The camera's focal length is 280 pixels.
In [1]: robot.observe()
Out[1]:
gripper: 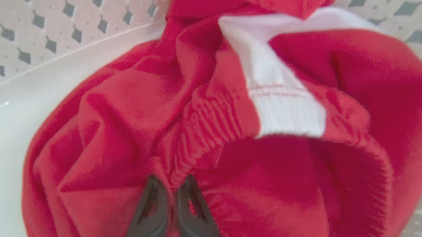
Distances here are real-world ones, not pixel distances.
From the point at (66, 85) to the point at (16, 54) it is 1 inch.
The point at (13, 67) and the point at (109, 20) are 2 inches apart.
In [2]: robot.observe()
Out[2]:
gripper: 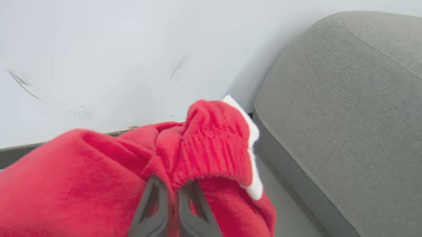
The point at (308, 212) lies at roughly 23 inches from the camera.
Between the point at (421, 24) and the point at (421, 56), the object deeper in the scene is the point at (421, 24).
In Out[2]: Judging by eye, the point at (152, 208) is 3 inches from the camera.
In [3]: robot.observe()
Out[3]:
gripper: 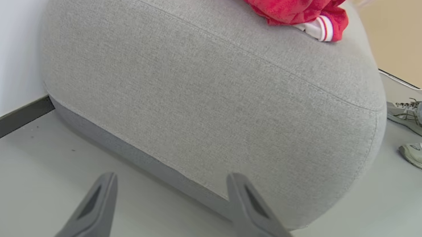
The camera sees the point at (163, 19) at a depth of 15 inches.
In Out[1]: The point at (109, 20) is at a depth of 6 inches.
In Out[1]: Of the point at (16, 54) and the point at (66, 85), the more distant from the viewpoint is the point at (66, 85).
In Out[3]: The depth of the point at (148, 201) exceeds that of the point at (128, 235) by 3 inches.
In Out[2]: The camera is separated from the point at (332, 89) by 18 inches.
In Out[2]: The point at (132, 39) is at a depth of 16 inches.
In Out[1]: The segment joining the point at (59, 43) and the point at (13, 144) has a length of 2 inches.
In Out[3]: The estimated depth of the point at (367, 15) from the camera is 66 inches.
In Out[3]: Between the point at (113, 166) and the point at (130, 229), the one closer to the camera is the point at (130, 229).
